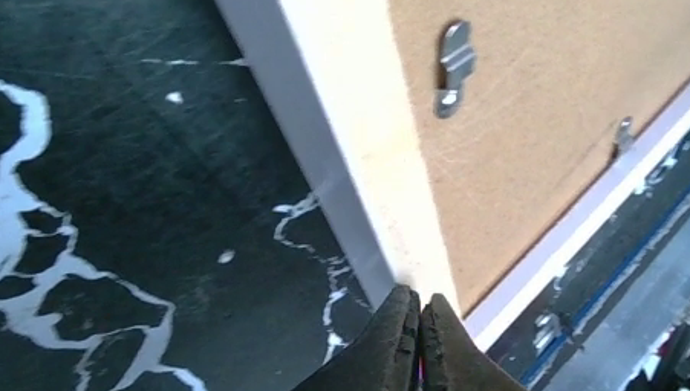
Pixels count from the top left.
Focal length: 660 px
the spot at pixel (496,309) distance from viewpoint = 211 millimetres
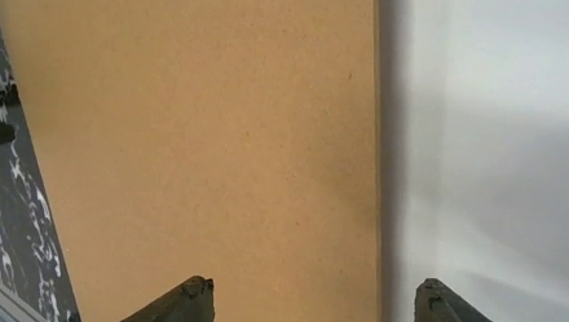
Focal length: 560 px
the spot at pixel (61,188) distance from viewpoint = 368 millimetres
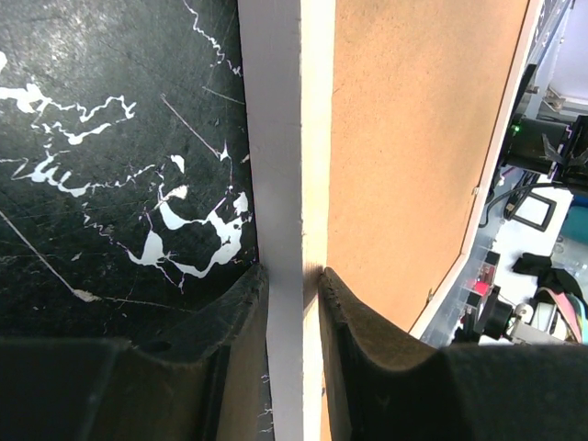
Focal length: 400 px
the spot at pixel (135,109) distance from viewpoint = 88 millimetres
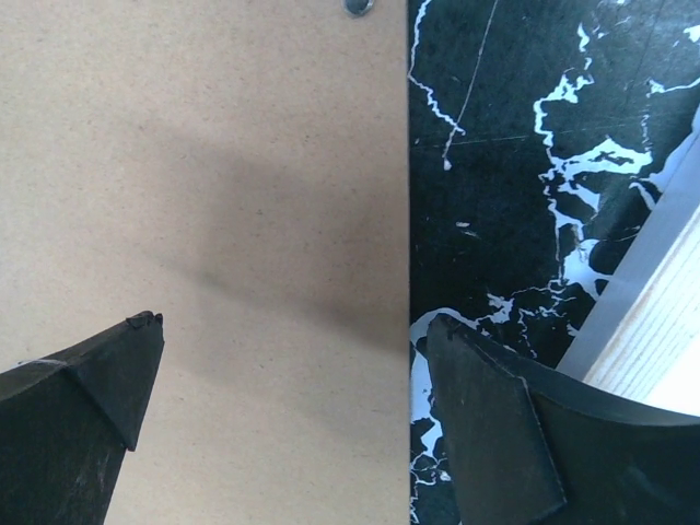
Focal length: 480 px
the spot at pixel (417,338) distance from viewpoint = 158 millimetres
